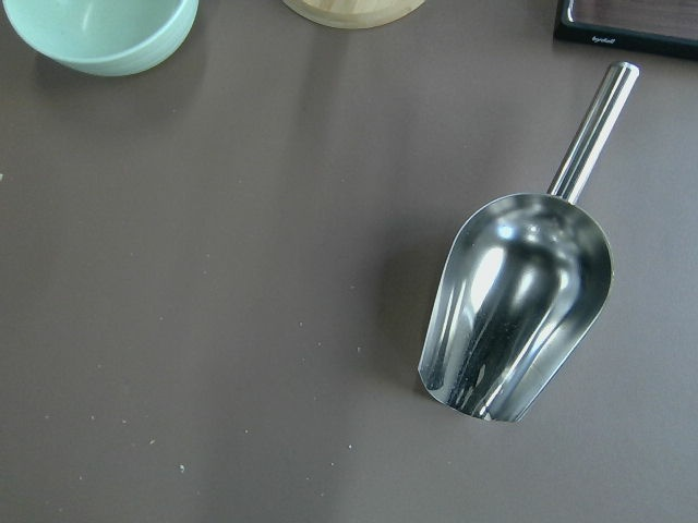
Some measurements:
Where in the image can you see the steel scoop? x=518, y=309
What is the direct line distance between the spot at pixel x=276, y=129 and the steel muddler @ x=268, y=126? not found
